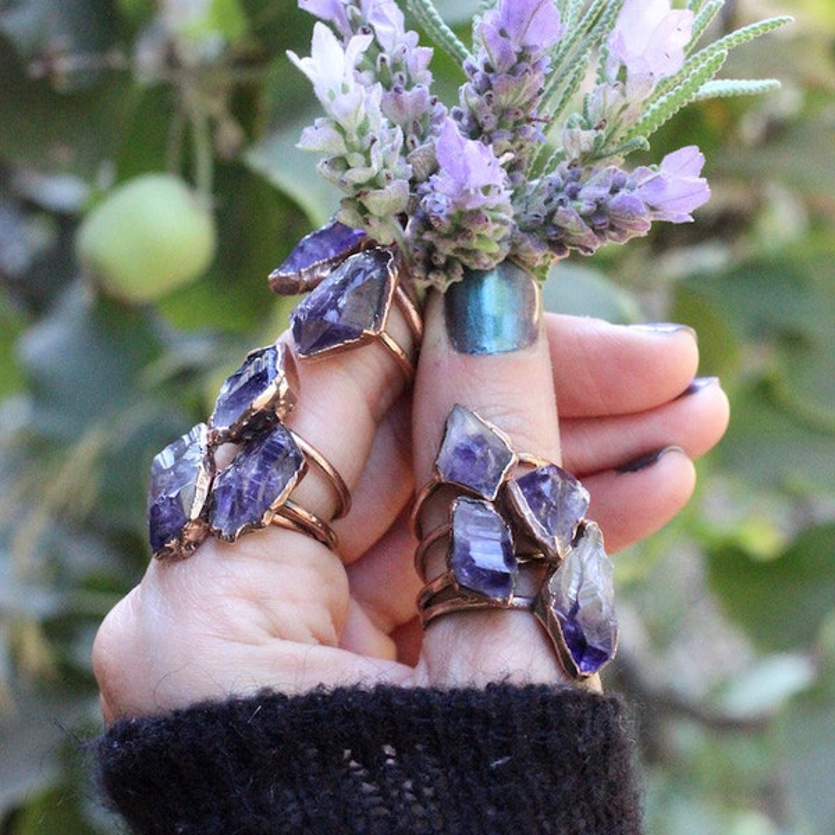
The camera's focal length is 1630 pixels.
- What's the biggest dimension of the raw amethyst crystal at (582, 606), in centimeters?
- ~2.2 cm
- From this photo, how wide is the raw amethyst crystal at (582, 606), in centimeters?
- ~1.1 cm
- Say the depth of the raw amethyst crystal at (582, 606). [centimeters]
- ~23.3 cm
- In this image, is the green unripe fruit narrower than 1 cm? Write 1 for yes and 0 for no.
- 0
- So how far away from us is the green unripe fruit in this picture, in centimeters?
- ~35.9 cm
